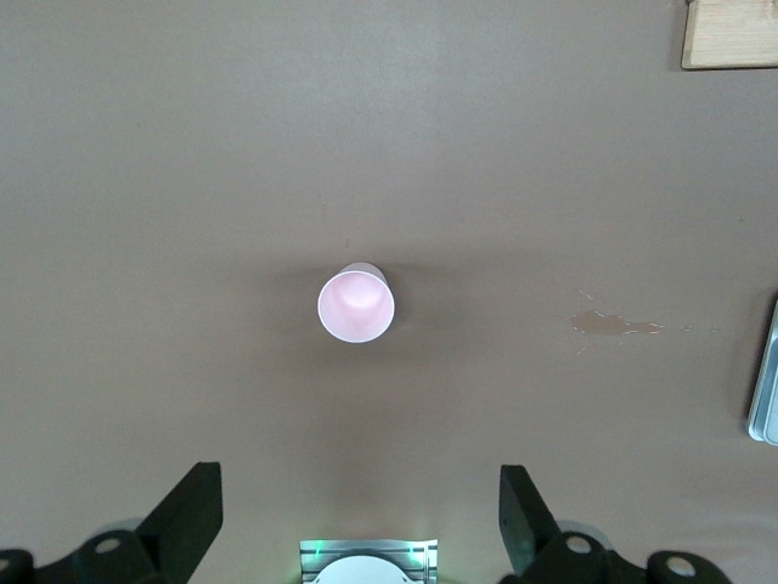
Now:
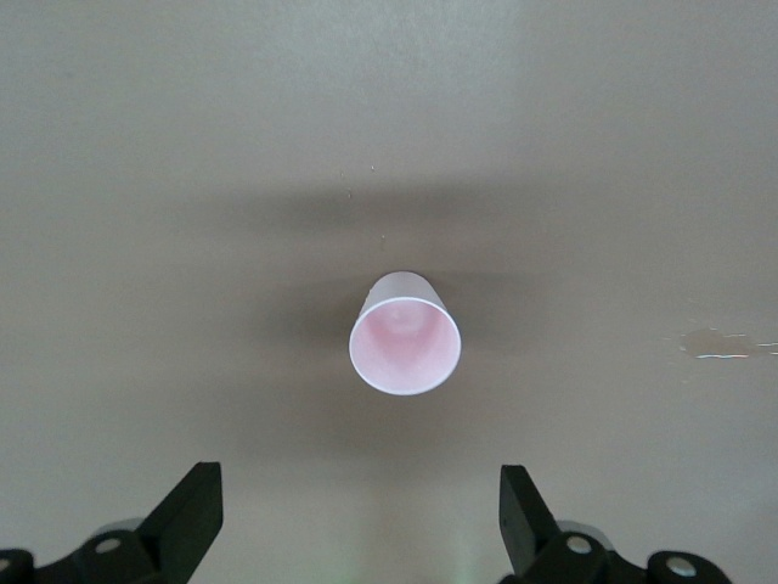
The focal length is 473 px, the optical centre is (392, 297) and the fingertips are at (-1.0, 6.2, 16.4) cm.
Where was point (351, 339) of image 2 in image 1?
[320, 298]
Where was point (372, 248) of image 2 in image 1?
[339, 246]
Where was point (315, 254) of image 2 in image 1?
[297, 249]
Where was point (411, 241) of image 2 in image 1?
[366, 240]
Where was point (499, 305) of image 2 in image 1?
[430, 290]
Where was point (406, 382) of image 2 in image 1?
[359, 335]
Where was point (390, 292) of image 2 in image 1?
[346, 270]
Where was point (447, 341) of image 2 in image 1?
[386, 305]
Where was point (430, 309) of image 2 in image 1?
[376, 283]
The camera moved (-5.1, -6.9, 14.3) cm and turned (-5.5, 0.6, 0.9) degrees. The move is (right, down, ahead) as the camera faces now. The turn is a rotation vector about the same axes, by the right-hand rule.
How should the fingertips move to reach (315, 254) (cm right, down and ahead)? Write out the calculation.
In image 1: (297, 249)
Lens distortion: small
Corrected for the turn = (297, 249) rotated by (5.5, -0.6, -0.9) degrees = (289, 204)
Disparity in y = 204 − 254 = -50 px
Pixels from centre = 204 − 297 = -93 px
Depth = (focal length × move down − pixels from centre × move ahead) / disparity = (473 × (-6.9) − (-93) × 14.3) / (-50) = (-3263.7 − (-1329.9)) / (-50) = -1933.8 / (-50) = 38.7 cm
Right of the camera = (x − centre x) × depth / focal length = (315 − 392) × 38.7 / 473 = -6.3 cm
Down from the camera = (y − centre y) × depth / focal length = (254 − 297) × 38.7 / 473 = -3.5 cm
Offset = (right, down, depth) − fingertips = (-6.3, -3.5, 38.7) − (-1.0, 6.2, 16.4) = (-5.3, -9.7, 22.3) cm
Between the fingers? no
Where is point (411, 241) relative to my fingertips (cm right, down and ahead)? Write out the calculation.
In image 1: (366, 240)
Lens distortion: small
Corrected for the turn = (366, 240) rotated by (5.5, -0.6, -0.9) degrees = (359, 194)
Disparity in x = 359 − 411 = -52 px
Pixels from centre = 359 − 392 = -33 px
Depth = (focal length × move right − pixels from centre × move ahead) / disparity = (473 × (-5.1) − (-33) × 14.3) / (-52) = (-2412.3 − (-471.9)) / (-52) = -1940.4 / (-52) = 37.3 cm
Right of the camera = (x − centre x) × depth / focal length = (411 − 392) × 37.3 / 473 = 1.5 cm
Down from the camera = (y − centre y) × depth / focal length = (241 − 297) × 37.3 / 473 = -4.4 cm
Offset = (right, down, depth) − fingertips = (1.5, -4.4, 37.3) − (-1.0, 6.2, 16.4) = (2.5, -10.6, 20.9) cm
Between the fingers? no
